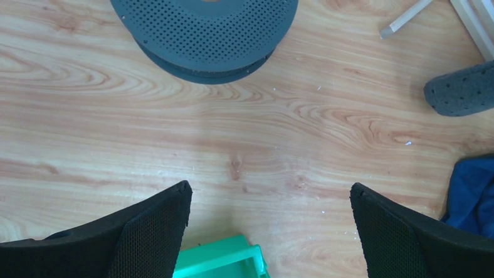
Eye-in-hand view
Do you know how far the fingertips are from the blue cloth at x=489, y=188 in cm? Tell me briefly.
The blue cloth lies roughly 44.1 centimetres from the fingertips.

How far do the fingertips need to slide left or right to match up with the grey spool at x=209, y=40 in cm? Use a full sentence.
The off-center distance of the grey spool at x=209, y=40 from the gripper centerline is 6.6 centimetres left.

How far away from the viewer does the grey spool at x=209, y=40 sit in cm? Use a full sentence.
The z-distance from the camera to the grey spool at x=209, y=40 is 28.1 centimetres.

